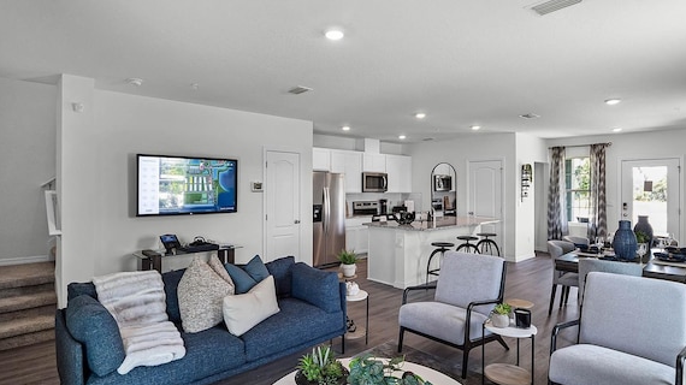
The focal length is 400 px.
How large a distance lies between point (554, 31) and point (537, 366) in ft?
8.57

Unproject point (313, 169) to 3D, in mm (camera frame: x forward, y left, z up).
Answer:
(7251, 537, 431)

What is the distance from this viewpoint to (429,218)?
21.6ft

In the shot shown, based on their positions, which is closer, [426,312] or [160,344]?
[160,344]

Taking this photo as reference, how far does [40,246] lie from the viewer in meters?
5.30

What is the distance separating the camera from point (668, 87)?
13.8 ft

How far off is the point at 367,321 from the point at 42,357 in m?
2.93

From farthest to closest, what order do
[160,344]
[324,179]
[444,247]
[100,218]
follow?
[324,179], [444,247], [100,218], [160,344]

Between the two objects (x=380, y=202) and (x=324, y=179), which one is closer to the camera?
(x=324, y=179)

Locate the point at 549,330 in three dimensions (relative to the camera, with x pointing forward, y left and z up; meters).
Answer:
(4.13, -2.14, -1.42)

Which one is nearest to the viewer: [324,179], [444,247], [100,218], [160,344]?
[160,344]

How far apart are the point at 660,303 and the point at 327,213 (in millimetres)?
5120

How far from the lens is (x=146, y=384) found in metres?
2.39

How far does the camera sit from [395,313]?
465 centimetres

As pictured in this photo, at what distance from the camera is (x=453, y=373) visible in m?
3.16

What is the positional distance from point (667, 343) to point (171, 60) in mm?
4129

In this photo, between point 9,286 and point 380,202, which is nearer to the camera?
point 9,286

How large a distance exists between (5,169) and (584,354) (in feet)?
21.1

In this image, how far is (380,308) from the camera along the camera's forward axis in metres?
4.83

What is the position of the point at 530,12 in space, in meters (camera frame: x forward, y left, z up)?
(2.46, -1.16, 1.12)

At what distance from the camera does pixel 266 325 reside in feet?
9.93

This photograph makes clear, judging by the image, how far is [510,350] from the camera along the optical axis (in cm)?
358

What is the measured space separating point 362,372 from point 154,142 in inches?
160
